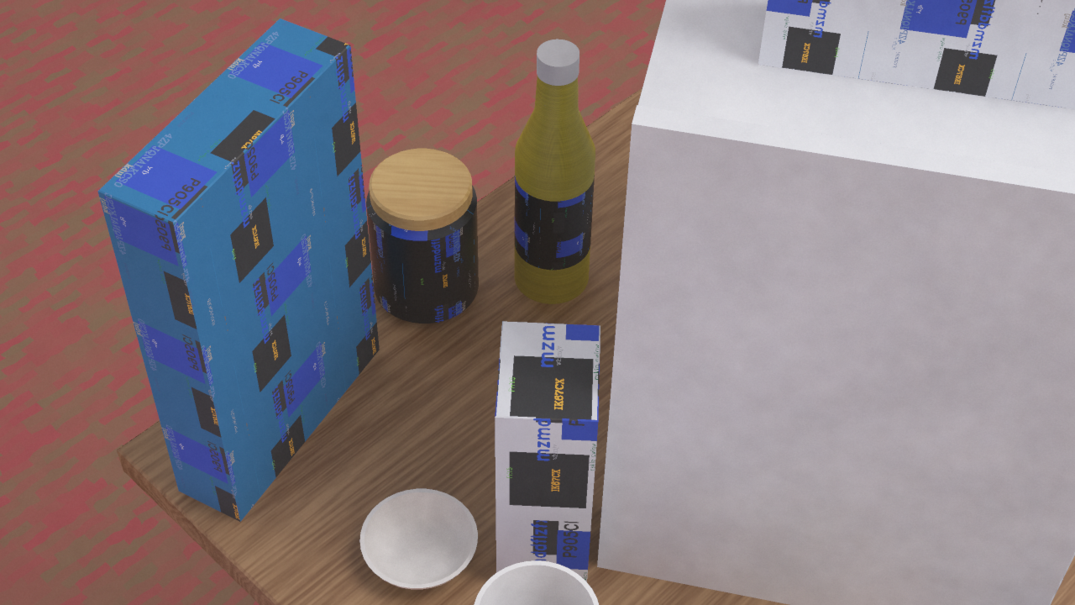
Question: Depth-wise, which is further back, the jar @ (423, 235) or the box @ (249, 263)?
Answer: jar

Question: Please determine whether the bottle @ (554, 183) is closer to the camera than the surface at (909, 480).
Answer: nope

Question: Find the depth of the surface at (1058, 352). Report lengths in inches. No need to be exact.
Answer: 33

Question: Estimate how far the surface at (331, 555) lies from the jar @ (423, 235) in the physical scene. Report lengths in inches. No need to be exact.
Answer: 9

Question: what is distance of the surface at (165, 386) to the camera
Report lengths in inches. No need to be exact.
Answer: 41

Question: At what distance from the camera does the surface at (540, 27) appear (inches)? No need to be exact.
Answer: 116

